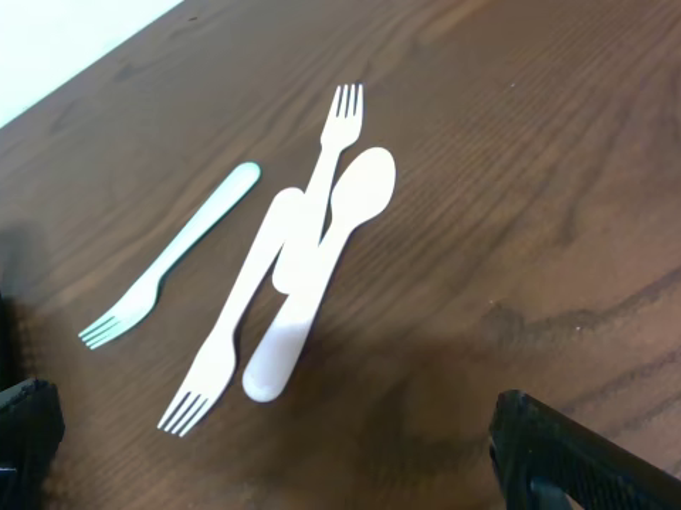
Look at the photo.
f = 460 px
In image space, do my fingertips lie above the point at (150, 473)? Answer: Yes.
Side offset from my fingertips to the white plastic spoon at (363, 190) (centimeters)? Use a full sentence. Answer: Relative to the jaws, the side-to-side position of the white plastic spoon at (363, 190) is 5.4 cm right.
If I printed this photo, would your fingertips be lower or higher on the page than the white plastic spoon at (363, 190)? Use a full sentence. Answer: In the photo, the fingertips appear lower than the white plastic spoon at (363, 190).
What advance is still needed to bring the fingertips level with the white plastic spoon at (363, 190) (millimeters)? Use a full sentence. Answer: The approach-axis offset between the TCP and the white plastic spoon at (363, 190) is 197 mm.
